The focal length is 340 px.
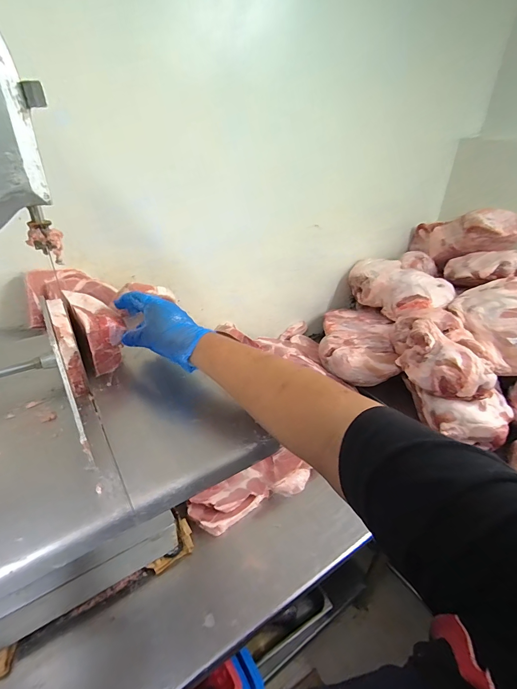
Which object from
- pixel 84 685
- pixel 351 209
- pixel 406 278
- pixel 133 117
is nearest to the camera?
pixel 84 685

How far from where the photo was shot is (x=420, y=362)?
32.65 inches

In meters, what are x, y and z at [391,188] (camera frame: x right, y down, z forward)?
(0.489, -0.575, 1.258)

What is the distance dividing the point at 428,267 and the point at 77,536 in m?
1.394

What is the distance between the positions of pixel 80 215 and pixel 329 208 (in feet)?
2.673

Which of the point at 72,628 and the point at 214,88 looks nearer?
the point at 72,628

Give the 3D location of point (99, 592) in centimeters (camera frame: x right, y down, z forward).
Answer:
(-27.4, 42.7, 58.9)

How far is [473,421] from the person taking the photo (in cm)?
78.6

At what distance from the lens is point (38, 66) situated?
25.17 inches

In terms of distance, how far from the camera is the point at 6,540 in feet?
1.057

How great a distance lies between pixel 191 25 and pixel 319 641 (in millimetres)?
1705

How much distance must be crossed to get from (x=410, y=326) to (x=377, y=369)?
0.150 metres

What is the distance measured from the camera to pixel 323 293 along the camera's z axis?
132.1cm

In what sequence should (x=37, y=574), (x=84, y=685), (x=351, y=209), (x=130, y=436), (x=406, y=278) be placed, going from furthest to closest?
(x=351, y=209) → (x=406, y=278) → (x=84, y=685) → (x=130, y=436) → (x=37, y=574)

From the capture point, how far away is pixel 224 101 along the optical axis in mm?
818

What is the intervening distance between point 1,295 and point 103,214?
266mm

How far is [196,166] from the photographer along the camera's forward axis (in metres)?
0.837

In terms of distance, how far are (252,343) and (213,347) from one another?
0.468m

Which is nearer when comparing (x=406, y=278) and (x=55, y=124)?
(x=55, y=124)

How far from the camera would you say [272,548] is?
2.177ft

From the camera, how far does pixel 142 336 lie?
0.486 metres

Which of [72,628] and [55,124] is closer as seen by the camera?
[72,628]

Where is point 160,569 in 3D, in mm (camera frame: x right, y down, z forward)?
(-179, 412, 627)
